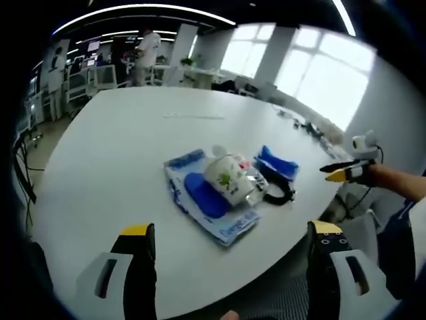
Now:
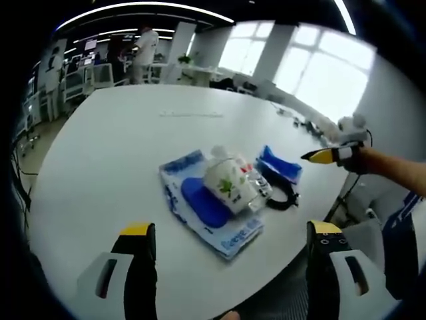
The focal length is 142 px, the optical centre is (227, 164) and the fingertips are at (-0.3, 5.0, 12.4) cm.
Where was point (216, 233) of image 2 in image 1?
[215, 222]
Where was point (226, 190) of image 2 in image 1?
[225, 183]
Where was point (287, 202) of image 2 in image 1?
[284, 198]
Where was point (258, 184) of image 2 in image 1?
[255, 179]
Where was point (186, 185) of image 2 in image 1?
[188, 179]
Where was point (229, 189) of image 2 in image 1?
[228, 181]
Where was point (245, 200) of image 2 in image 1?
[242, 192]
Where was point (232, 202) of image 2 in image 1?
[230, 194]
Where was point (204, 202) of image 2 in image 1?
[204, 194]
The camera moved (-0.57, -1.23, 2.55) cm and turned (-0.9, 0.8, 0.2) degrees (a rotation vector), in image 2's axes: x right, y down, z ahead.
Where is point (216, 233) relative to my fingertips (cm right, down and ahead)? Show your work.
Match in image 1: (215, 222)
Lens distortion: too large to triangulate
Depth: about 20.7 cm
Right of the camera: about -1.7 cm
Down from the camera: about 11.0 cm
From the fingertips = (right, down, depth) - fingertips = (-1.7, 11.0, 20.7) - (-0.3, 5.0, 12.4) = (-1.4, 6.0, 8.3) cm
Would the fingertips close on that exact spot? no
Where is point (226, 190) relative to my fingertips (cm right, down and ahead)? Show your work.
Match in image 1: (225, 183)
Lens distortion: small
Without the rotation = (225, 183) rotated by (0.9, -0.8, -0.2) degrees = (223, 181)
Shift in y = 181 - 190 = -9 px, too small to triangulate
Depth: about 22.1 cm
Right of the camera = (x - centre x) * depth / focal length = (226 - 227) * 22.1 / 142 = -0.2 cm
Down from the camera = (y - centre y) * depth / focal length = (190 - 164) * 22.1 / 142 = 4.0 cm
From the fingertips = (right, down, depth) - fingertips = (-0.2, 4.0, 22.1) - (-0.3, 5.0, 12.4) = (0.1, -1.0, 9.7) cm
Would the fingertips close on that exact spot? no
